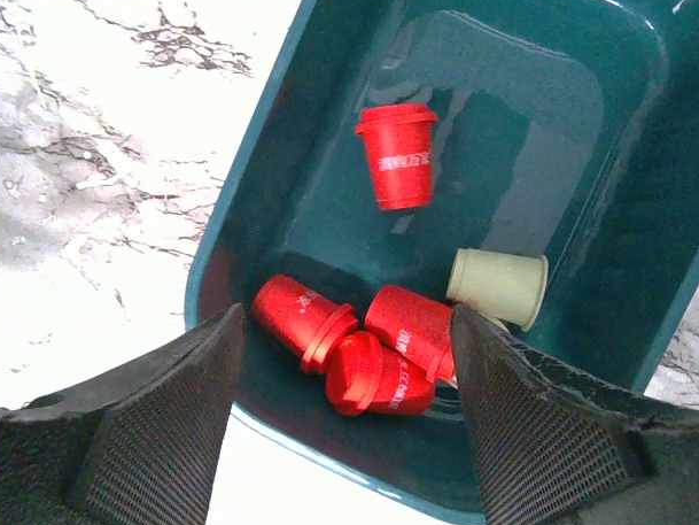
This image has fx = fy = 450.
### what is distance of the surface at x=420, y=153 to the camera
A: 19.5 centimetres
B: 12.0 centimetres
A

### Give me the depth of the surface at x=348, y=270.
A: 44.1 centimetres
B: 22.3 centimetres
B

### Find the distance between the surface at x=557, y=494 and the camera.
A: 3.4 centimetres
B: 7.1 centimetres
B

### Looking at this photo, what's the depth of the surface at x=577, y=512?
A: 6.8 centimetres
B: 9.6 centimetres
A

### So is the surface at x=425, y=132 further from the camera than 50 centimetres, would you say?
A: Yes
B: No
B

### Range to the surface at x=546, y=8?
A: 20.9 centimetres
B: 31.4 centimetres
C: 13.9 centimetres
A

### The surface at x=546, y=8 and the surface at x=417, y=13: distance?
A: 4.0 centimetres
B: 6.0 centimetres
B

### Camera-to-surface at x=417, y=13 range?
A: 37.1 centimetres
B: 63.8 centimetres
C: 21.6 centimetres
C

